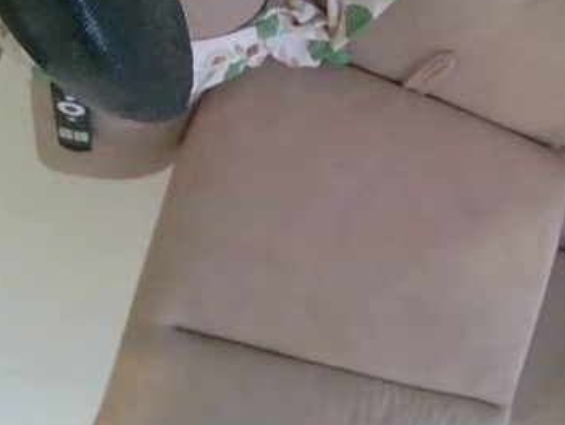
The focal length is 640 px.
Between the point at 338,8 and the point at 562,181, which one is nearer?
the point at 338,8

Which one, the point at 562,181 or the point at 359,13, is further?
the point at 562,181

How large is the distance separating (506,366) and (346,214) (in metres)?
0.354

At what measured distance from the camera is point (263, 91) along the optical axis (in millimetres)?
863

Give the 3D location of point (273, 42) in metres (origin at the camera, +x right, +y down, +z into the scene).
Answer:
(-0.008, -0.206, 0.782)

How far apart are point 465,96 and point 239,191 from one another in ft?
1.163

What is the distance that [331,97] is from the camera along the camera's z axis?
35.06 inches

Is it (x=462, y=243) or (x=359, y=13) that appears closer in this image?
(x=359, y=13)

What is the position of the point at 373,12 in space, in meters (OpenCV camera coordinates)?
(0.111, -0.239, 0.757)

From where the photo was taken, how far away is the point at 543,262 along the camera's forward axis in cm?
99.5

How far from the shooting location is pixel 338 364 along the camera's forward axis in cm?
92.9

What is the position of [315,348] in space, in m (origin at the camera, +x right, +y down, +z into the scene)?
(0.050, 0.188, 0.920)

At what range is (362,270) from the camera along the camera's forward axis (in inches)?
36.22

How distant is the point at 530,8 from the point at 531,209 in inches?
14.20

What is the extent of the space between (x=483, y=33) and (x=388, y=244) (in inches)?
12.56

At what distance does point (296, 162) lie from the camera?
88.3 centimetres

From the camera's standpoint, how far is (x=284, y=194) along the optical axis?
88.5cm

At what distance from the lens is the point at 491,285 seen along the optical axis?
3.178 feet

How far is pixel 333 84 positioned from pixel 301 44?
0.314ft

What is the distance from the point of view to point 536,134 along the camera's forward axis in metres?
0.997

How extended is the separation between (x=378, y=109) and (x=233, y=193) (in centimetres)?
23.7
